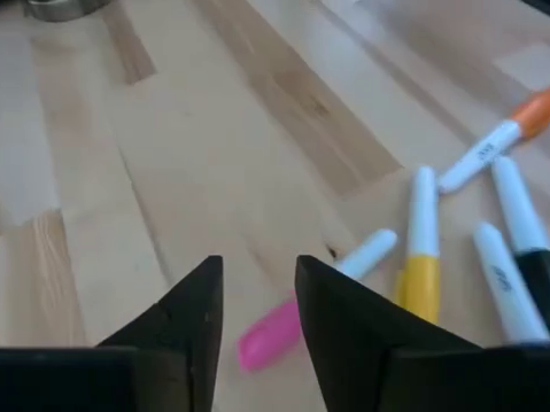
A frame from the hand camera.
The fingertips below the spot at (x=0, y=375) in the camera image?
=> No.
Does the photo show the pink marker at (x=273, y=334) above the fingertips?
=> No.
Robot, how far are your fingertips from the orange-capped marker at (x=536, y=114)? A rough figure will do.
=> That's about 7 inches.
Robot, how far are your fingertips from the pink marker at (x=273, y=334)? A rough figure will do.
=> That's about 2 inches.
